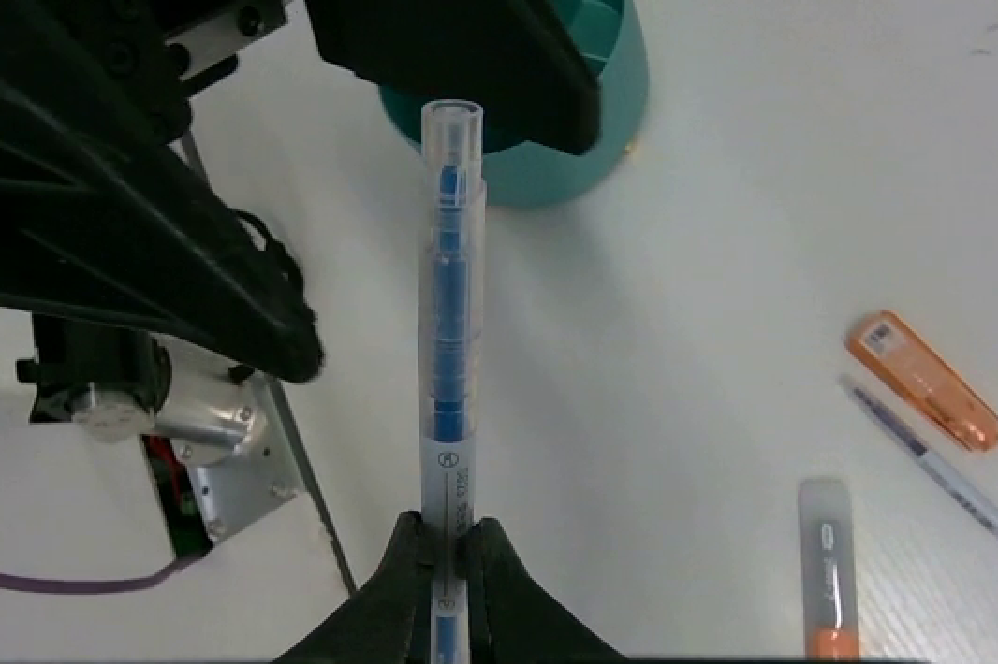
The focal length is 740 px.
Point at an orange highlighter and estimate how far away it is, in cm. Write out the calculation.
Location: (824, 507)
Edge pixels: (803, 571), (851, 568)
Size in pixels = sqrt((851 - 803)^2 + (571 - 568)^2) = 48 px
Physical size ≈ 2.3 cm
Depth = focal length * physical size / size in pixels = 740 * 2.3 / 48 = 35.5 cm
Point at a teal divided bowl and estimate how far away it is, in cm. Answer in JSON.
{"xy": [525, 173], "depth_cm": 41.3}
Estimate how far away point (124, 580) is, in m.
0.56
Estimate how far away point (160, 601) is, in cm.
54.7
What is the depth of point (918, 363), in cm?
36.8
